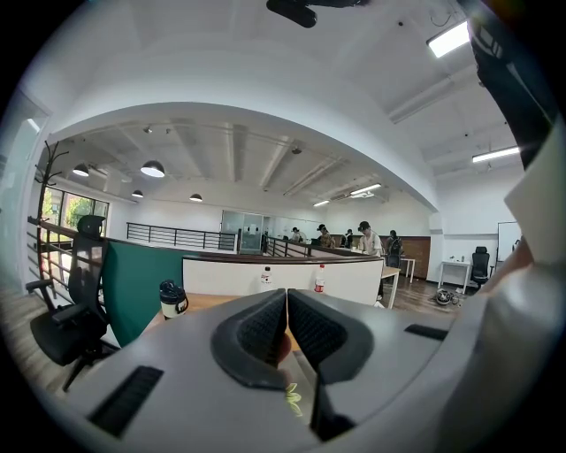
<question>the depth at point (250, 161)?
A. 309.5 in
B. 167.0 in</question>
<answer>B</answer>
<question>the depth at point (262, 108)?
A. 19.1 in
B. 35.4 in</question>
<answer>B</answer>
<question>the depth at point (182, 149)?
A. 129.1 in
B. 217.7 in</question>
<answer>A</answer>
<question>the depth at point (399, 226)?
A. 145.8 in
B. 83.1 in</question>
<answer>A</answer>
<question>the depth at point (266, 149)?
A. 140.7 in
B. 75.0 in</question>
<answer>A</answer>
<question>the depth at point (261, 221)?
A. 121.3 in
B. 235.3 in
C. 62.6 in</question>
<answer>B</answer>
